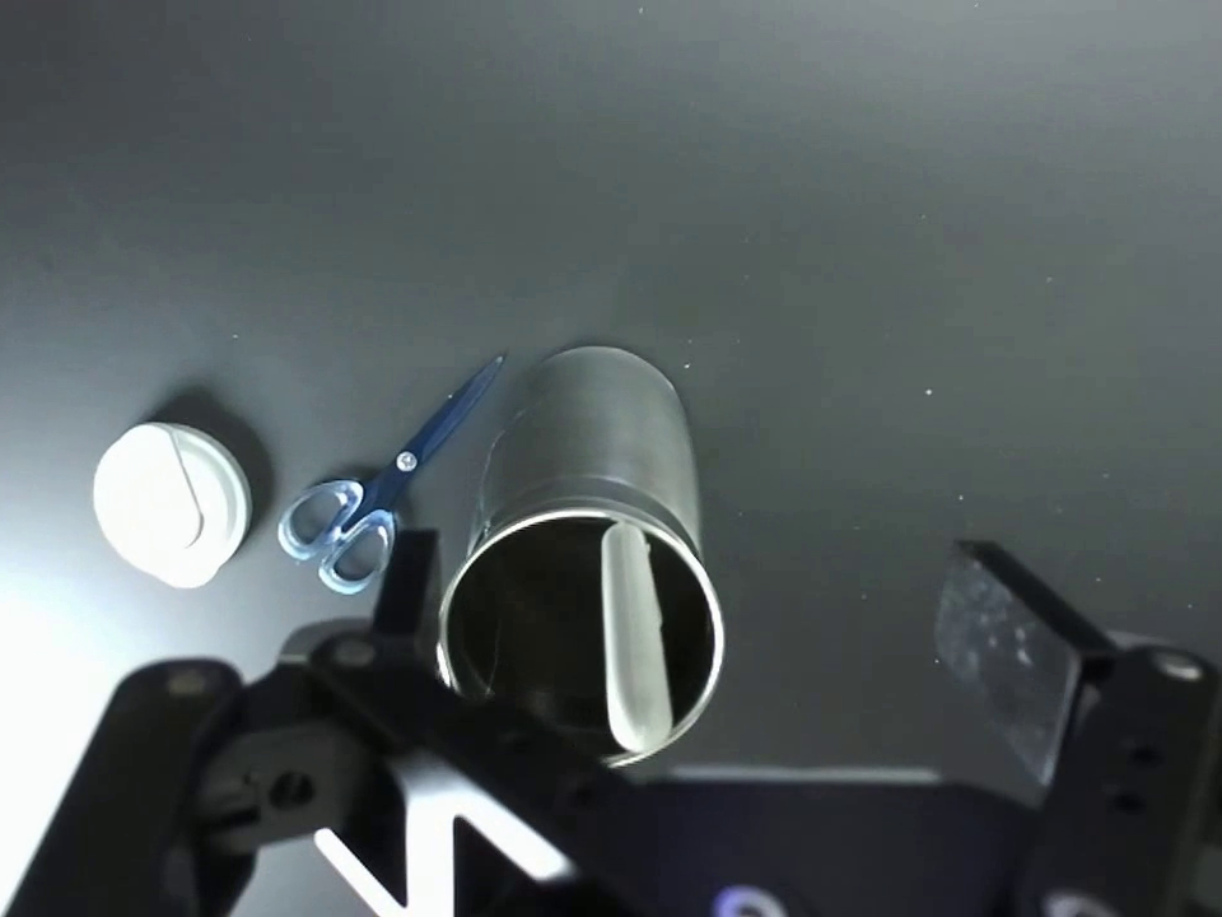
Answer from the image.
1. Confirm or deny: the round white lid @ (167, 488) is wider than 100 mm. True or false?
false
